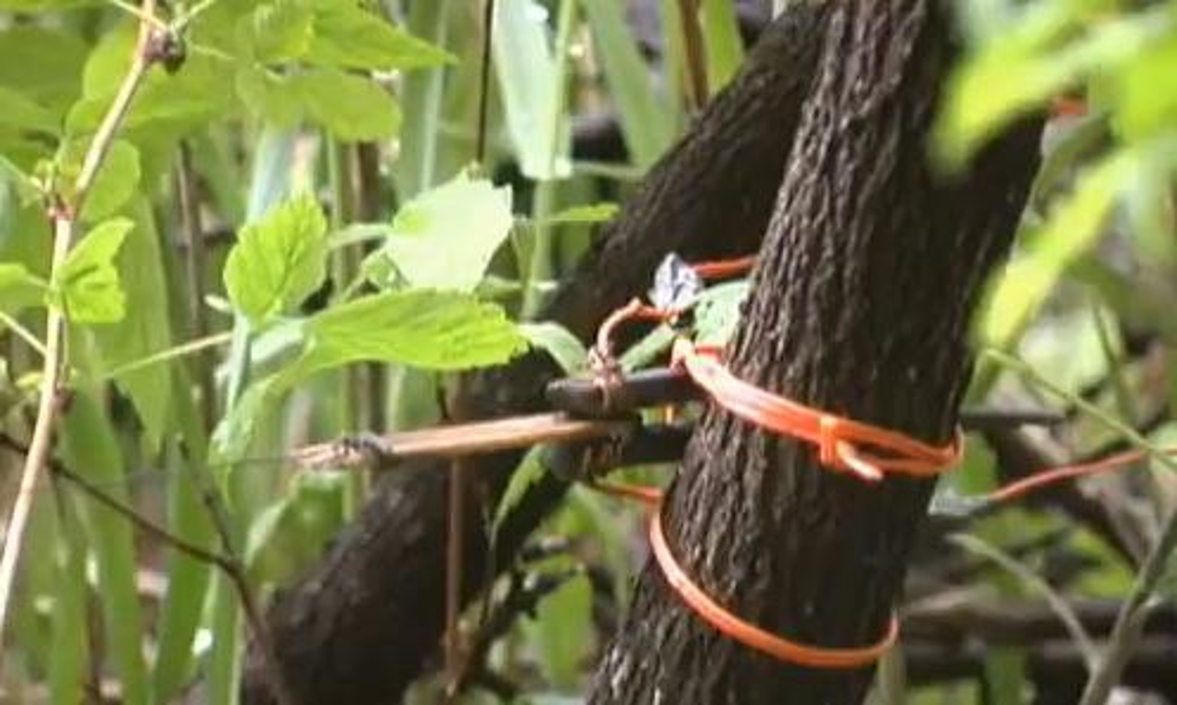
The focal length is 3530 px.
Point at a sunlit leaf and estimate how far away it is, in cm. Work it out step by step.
Location: (411, 333)
Edge pixels: (307, 335), (518, 331)
Span in pixels = √((518 − 307)² + (335 − 331)²) = 211 px
Real span ≈ 6.6 cm
Distance from the camera = focal length × real span / span in pixels = 3530 × 6.6 / 211 = 110.4 cm
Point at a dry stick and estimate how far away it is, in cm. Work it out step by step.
Location: (454, 578)
Edge pixels: (452, 699), (456, 461)
Span in pixels = √((456 − 452)² + (699 − 461)²) = 238 px
Real span ≈ 9.7 cm
Distance from the camera = focal length × real span / span in pixels = 3530 × 9.7 / 238 = 143.9 cm
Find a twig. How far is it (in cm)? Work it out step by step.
Location: (195, 281)
Edge pixels: (183, 143), (207, 428)
Span in pixels = √((207 − 183)² + (428 − 143)²) = 286 px
Real span ≈ 12.4 cm
Distance from the camera = focal length × real span / span in pixels = 3530 × 12.4 / 286 = 153.0 cm
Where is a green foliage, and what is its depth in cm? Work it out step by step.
Location: (444, 236)
Edge pixels: (373, 281), (509, 195)
Span in pixels = √((509 − 373)² + (281 − 195)²) = 161 px
Real span ≈ 5.3 cm
Distance from the camera = focal length × real span / span in pixels = 3530 × 5.3 / 161 = 116.2 cm
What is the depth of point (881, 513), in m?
1.162
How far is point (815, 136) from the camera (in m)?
1.130
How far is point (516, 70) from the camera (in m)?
1.468
